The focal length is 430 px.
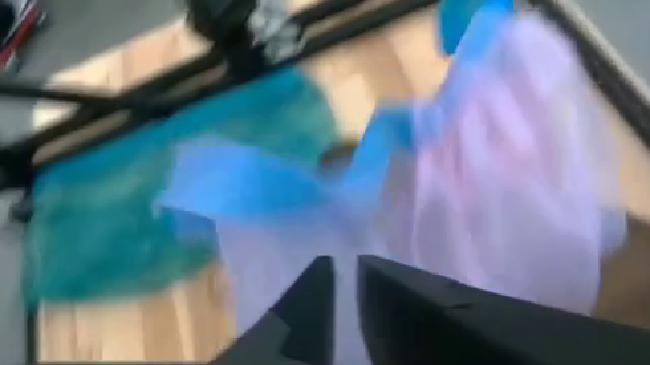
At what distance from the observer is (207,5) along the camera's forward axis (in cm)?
46.8

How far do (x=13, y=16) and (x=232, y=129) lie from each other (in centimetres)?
198.9

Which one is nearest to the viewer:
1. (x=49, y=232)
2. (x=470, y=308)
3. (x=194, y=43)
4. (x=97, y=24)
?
(x=470, y=308)

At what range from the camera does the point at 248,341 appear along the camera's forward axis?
2.52 inches

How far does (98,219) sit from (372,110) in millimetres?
378

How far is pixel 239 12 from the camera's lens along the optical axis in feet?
1.616

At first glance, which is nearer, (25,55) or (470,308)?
(470,308)

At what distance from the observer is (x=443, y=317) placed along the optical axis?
7.1 centimetres

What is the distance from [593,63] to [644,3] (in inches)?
49.55

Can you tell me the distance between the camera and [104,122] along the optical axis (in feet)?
2.014

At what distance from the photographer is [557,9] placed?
0.542m

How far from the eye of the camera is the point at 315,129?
0.533 metres

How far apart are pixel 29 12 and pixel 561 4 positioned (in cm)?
222.4

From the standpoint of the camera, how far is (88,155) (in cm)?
59.9

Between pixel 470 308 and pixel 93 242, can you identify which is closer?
pixel 470 308

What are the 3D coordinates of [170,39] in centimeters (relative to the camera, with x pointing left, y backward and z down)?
(24.7, -67.6, -22.8)

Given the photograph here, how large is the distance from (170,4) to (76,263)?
5.441ft

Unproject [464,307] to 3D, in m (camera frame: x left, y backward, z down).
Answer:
(-0.023, -0.071, 0.021)

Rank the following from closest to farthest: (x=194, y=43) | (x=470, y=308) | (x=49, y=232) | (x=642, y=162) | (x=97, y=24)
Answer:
(x=470, y=308)
(x=642, y=162)
(x=49, y=232)
(x=194, y=43)
(x=97, y=24)

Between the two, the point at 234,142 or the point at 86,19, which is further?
the point at 86,19

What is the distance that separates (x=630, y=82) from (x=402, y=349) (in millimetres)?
543

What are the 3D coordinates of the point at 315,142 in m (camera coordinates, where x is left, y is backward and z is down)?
(0.013, -0.525, -0.048)

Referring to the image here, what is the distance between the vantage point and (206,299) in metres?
0.486
